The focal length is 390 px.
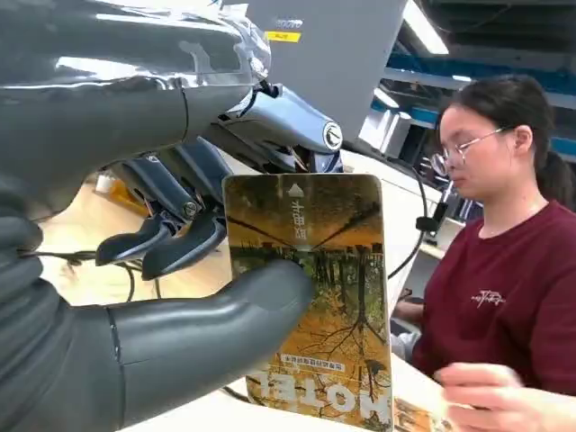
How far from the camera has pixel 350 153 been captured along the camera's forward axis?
389 millimetres

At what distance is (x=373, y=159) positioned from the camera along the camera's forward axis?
39.5cm

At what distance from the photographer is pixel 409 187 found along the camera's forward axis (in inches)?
17.27

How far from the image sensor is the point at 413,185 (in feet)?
1.45

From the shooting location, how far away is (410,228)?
473mm

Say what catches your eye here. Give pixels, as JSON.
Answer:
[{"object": "card", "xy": [319, 296]}]

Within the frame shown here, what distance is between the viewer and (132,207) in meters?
0.81

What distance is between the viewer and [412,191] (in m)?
0.45

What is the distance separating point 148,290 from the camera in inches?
17.98
